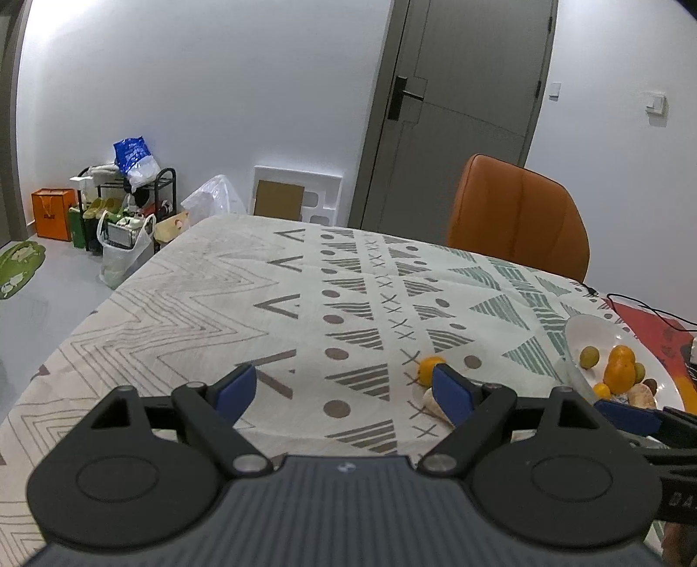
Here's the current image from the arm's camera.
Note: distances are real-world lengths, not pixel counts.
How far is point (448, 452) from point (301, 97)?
Approximately 1661 mm.
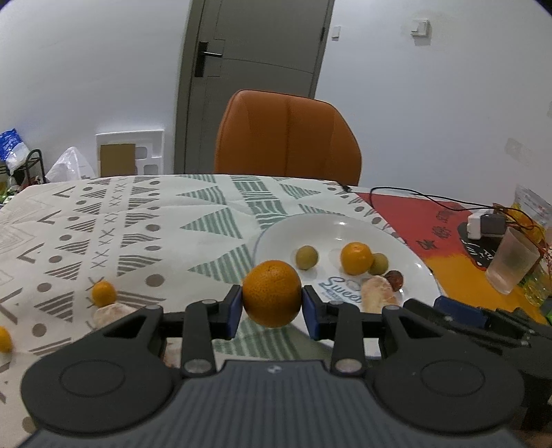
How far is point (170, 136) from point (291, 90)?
Approximately 835 mm.
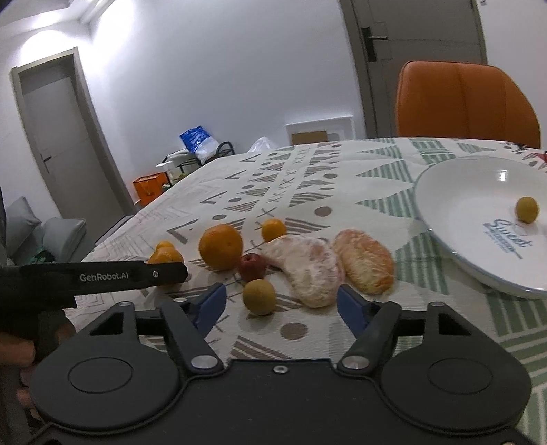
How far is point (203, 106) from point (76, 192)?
Approximately 1527 mm.
